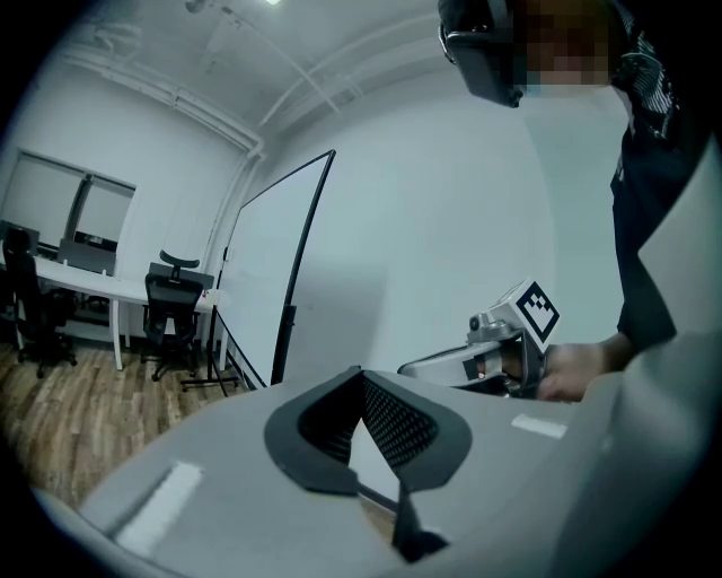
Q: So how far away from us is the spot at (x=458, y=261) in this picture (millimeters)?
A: Seen from the camera, the spot at (x=458, y=261) lies at a depth of 716mm.
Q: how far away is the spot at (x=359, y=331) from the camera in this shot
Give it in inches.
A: From the viewpoint of this photo, the spot at (x=359, y=331) is 36.6in away.
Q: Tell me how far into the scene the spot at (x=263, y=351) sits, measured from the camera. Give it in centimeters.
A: The z-distance from the camera to the spot at (x=263, y=351) is 56.0cm.
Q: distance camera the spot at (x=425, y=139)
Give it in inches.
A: The camera sees the spot at (x=425, y=139) at a depth of 35.3in.
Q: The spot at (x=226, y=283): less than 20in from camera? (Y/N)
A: N
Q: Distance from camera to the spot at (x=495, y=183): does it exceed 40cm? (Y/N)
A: Y
